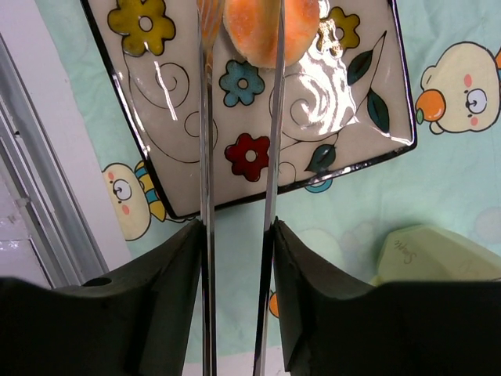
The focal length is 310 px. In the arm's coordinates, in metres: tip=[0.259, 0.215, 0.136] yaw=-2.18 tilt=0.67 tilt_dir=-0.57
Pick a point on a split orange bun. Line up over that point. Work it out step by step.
Split orange bun: pixel (251, 27)
Where the gripper would land: (247, 184)
Error right in the image ≈ 0.004 m
Error up in the image ≈ 0.109 m
Image right, in the arm's axes = (cos(yaw), sin(yaw)) = (cos(-2.18), sin(-2.18)) = (-0.572, -0.820)
Image up, in the arm's axes = (-sin(yaw), cos(yaw)) = (0.820, -0.572)
Move = error right × image right + error up × image up = 0.004 × (-0.572, -0.820) + 0.109 × (0.820, -0.572) = (0.087, -0.066) m
New position = tip + move = (0.259, 0.215) + (0.087, -0.066) = (0.346, 0.149) m
Distance to move = √(0.087² + (-0.066)²) = 0.109 m
Lined up before the move (within 0.02 m)? 0.109 ≥ 0.02, so no
